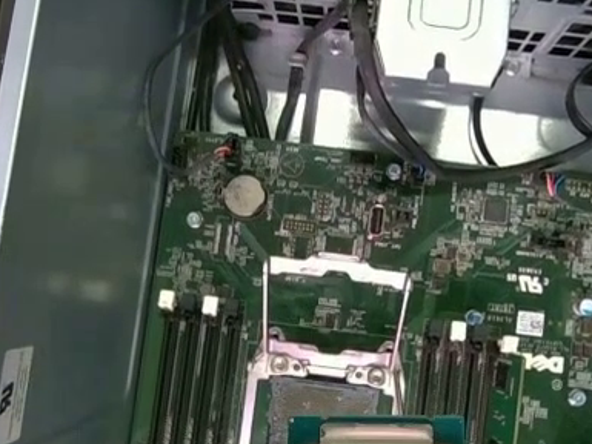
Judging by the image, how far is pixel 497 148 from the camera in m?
0.31

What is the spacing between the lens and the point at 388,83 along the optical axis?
0.23m

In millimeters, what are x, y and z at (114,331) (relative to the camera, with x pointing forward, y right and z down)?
(266, -77, 47)

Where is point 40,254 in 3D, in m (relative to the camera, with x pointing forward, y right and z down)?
(0.186, -0.075, 0.010)

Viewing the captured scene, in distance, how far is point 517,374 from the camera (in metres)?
0.28

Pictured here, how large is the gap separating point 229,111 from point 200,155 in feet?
0.11

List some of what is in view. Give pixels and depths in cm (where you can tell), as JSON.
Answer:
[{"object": "green motherboard", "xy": [542, 275], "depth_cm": 28.8}, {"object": "cpu cover", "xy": [337, 269]}]

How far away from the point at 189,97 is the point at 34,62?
0.17 m

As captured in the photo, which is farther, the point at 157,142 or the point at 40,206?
the point at 157,142

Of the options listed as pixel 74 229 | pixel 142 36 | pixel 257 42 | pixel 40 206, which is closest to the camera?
pixel 40 206

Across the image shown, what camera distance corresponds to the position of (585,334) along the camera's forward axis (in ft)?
0.93

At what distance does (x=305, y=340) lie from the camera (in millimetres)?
294

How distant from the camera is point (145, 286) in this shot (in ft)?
0.98

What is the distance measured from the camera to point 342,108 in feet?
1.06

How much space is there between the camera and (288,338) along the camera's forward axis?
0.29m

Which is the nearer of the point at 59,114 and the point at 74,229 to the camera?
the point at 59,114

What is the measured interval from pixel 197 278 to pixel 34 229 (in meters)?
0.13

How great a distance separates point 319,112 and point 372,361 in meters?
0.13
